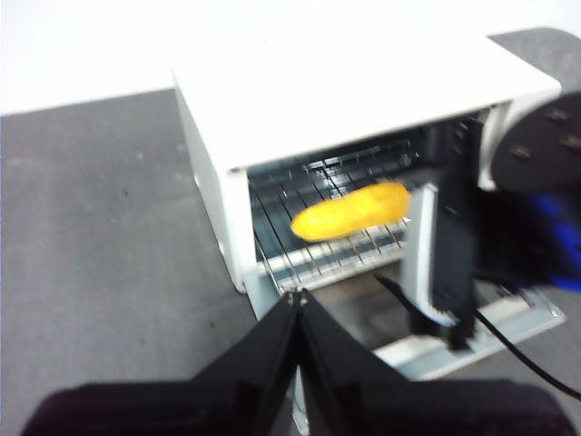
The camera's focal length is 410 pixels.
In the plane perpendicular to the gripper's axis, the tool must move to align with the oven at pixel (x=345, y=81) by five centimetres right and six centimetres up.
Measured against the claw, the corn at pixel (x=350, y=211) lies right.
